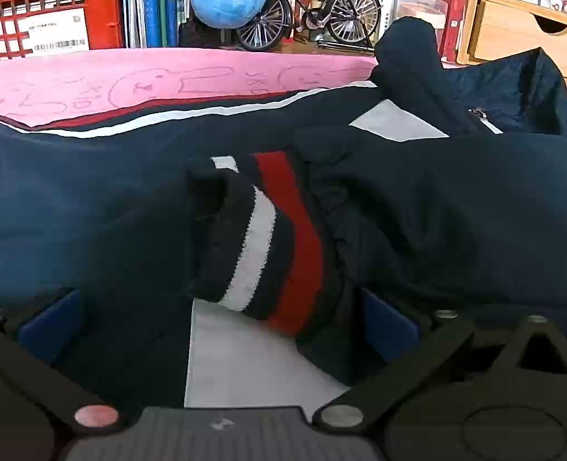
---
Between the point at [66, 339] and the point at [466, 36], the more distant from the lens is the point at [466, 36].
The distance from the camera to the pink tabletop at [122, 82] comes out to 28.6 cm.
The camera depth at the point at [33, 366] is 6.7 cm.
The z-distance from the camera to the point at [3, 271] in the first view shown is 13.6 cm.
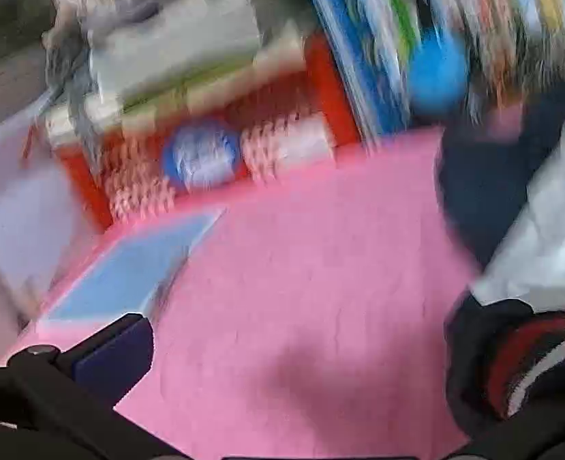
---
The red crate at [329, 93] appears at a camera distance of 51.7 cm.
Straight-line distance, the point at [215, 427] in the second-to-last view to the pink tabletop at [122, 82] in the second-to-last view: 28.9 cm.
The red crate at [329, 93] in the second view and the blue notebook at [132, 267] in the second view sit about 27.1 cm from each other.
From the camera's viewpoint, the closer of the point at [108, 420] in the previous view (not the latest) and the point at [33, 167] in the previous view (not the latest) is the point at [108, 420] in the previous view (not the latest).
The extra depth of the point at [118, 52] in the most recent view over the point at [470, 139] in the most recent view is 23.1 cm.
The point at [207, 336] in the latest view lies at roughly 33.9 cm from the camera.
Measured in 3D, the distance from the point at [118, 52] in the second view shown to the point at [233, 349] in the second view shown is 34.8 cm.
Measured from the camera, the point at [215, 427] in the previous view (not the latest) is 6.0 cm away.
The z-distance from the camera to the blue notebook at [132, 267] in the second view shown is 50.7 cm.
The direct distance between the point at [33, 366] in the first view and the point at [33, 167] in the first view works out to 14.5 cm.
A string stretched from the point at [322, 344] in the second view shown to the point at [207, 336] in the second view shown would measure 9.3 cm.
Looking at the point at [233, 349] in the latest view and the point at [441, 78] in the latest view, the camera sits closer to the point at [233, 349] in the latest view.
